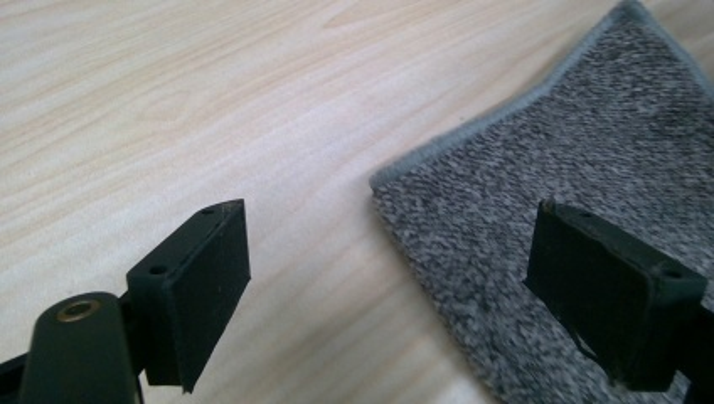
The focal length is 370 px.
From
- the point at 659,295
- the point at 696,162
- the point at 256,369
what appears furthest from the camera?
the point at 696,162

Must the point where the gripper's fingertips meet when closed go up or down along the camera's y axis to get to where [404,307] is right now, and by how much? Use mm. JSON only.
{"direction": "down", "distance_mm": 29}

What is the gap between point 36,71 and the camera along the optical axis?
0.140m

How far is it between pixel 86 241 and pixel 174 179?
3.4 centimetres

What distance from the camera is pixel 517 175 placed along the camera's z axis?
13.1 centimetres

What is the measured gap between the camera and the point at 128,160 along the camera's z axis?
0.432ft

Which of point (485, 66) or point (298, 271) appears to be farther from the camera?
point (485, 66)

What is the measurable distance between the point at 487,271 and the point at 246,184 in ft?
0.289

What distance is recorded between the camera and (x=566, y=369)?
10.5 cm

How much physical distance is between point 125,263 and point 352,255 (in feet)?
0.248

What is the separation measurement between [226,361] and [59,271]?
0.204 feet

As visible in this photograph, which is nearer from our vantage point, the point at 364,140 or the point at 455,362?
the point at 455,362

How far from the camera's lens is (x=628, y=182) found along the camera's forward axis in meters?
0.136

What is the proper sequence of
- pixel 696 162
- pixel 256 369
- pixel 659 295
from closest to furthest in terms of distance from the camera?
pixel 659 295, pixel 256 369, pixel 696 162

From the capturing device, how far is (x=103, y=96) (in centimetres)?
13.9

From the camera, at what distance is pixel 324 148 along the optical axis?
0.140m

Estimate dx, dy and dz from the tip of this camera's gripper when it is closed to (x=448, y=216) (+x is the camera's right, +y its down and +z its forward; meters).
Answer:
(0.022, -0.001, 0.015)

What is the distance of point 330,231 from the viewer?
0.426ft

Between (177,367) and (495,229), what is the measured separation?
0.094 metres

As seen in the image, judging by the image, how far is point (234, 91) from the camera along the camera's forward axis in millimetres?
145

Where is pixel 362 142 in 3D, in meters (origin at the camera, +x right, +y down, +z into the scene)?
(0.003, -0.023, 0.143)

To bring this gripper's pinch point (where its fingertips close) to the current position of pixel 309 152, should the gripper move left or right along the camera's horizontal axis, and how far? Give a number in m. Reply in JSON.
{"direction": "left", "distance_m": 0.028}

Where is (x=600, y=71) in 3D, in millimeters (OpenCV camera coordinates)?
(103, -55, 152)

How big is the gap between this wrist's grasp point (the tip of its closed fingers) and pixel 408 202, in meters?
0.020

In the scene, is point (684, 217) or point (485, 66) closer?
point (684, 217)

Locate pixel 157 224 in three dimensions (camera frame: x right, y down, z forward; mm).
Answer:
(-68, 8, 125)
